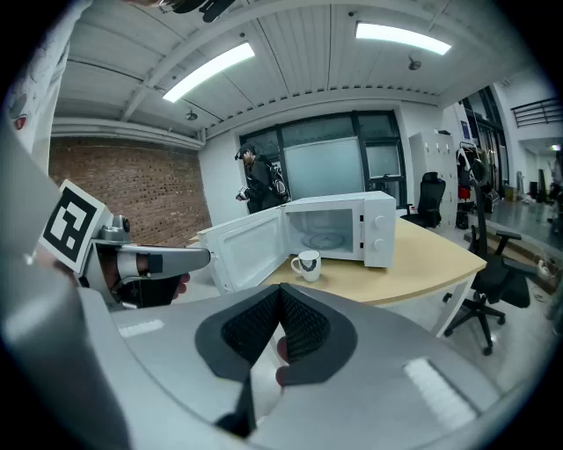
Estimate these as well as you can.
The actual distance between the cup seen at <308, 264> and the point at <256, 113> is close to two hundred ninety-nine centimetres.
From where the picture was taken, the cup seen at <308, 264> is about forty-one centimetres away.
The 3D distance between the point at <307, 192> and the point at <339, 151> comes to one hundred eight centimetres.
Seen from the camera, the point at <256, 113> lies at a depth of two hundred twenty-one centimetres.
